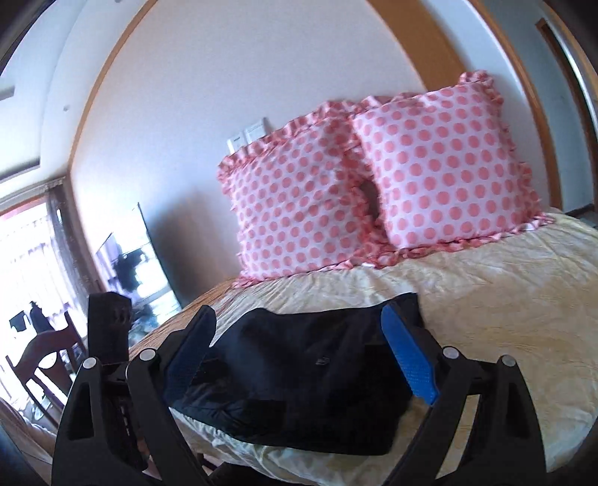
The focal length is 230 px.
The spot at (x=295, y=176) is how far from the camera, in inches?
I'd estimate 24.2 inches.
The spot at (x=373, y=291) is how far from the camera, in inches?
I'd estimate 15.7 inches.
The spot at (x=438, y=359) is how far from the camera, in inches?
I'd estimate 2.5 inches.
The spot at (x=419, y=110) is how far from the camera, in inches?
I'd estimate 16.2 inches.
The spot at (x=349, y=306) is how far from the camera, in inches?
I'd estimate 15.5 inches.
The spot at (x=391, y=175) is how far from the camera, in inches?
I'd estimate 18.8 inches.
